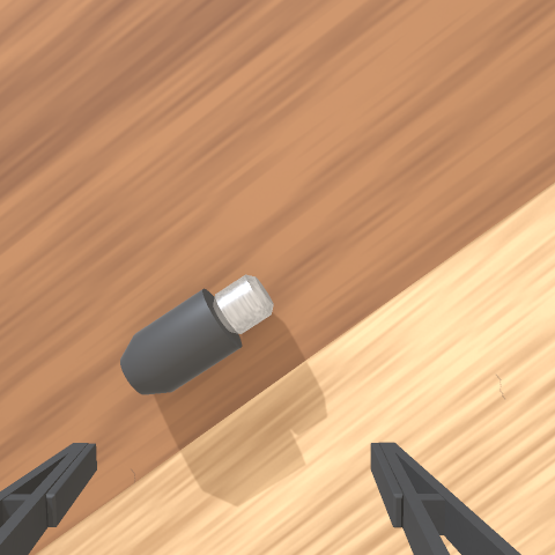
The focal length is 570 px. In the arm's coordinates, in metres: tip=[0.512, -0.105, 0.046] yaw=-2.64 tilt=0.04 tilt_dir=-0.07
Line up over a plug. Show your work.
Plug: at (193, 337)
Going straight down, the gripper lands at: (246, 408)
Offset right in the picture ~ -0.012 m
Offset up in the picture ~ 0.025 m
Picture right, in the arm's axes = (cos(yaw), sin(yaw)) = (cos(-2.64), sin(-2.64)) = (-0.877, -0.481)
Picture up, in the arm's axes = (-sin(yaw), cos(yaw)) = (0.481, -0.877)
Move = offset right * picture right + offset up * picture up = -0.012 * (-0.877, -0.481) + 0.025 * (0.481, -0.877) = (0.023, -0.016) m
New position = tip + move = (0.512, -0.105) + (0.023, -0.016) = (0.535, -0.121) m
Length of the move = sqrt(0.023**2 + (-0.016)**2) = 0.028 m
Already lined up (within 0.02 m)? 0.028 >= 0.02, so no
